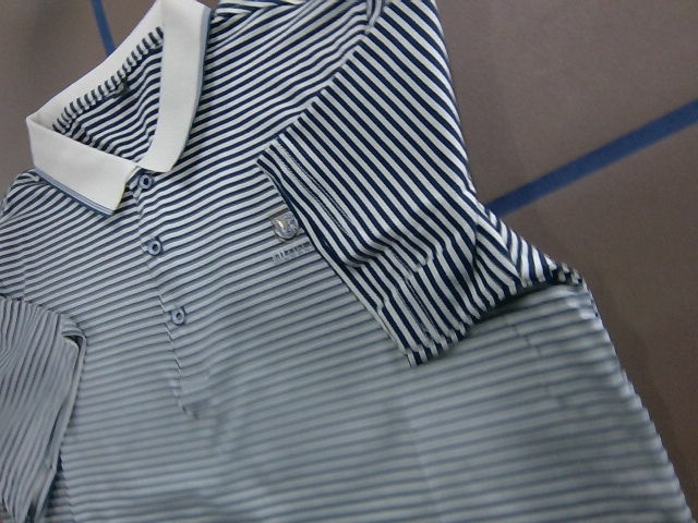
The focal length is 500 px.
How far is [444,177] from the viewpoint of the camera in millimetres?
252

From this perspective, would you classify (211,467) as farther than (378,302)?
Yes

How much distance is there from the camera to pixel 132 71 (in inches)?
14.36

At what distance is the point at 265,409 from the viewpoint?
11.92 inches

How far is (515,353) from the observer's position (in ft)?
0.816

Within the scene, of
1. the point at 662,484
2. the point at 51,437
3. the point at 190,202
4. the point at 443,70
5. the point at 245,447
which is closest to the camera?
the point at 662,484

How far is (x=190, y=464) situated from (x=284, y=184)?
0.617ft

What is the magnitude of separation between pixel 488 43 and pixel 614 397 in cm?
18.9

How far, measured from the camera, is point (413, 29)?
26.7 centimetres

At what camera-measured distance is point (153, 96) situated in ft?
1.171

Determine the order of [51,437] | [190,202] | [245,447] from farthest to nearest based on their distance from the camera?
[51,437]
[190,202]
[245,447]

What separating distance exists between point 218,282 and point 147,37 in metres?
0.187

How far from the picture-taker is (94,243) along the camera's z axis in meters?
0.378

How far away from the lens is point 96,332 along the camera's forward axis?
36.7cm

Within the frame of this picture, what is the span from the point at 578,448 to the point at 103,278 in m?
0.327

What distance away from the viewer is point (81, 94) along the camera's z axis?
384 mm

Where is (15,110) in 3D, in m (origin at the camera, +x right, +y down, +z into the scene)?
(-0.289, -0.129, 0.433)

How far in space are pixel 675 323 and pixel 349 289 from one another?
158mm

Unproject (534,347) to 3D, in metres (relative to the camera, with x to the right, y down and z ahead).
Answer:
(0.089, 0.042, 0.245)

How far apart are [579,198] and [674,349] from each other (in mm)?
79

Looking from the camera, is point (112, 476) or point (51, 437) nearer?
point (112, 476)

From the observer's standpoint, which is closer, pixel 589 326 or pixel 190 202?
pixel 589 326

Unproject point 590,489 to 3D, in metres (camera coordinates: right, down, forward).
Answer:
(0.110, 0.105, 0.230)
